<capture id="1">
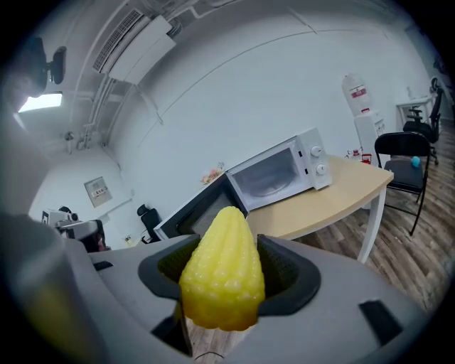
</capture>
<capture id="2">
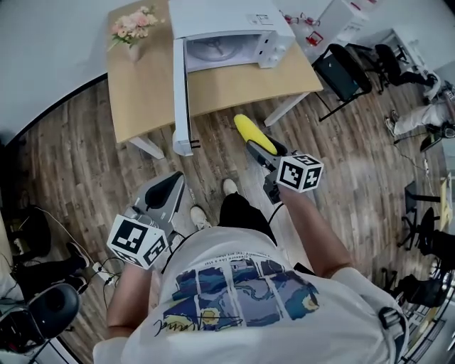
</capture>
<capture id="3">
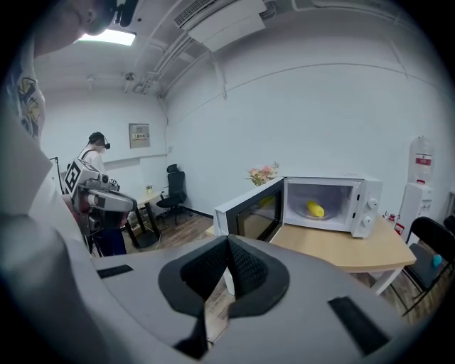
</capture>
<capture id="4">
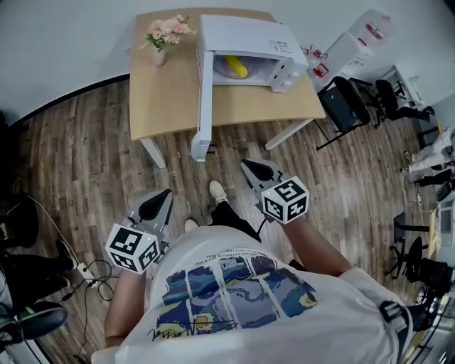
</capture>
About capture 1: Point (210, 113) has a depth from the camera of 1.167m.
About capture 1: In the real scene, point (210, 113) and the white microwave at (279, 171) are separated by 1.063m, point to point.
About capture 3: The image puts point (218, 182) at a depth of 1.723m.
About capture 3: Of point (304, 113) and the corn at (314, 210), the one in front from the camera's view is the corn at (314, 210).
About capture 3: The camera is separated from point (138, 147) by 1.859m.
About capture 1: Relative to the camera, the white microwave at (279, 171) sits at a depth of 0.671m.
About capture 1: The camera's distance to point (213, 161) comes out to 1.333m.
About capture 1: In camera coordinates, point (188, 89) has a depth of 1.126m.
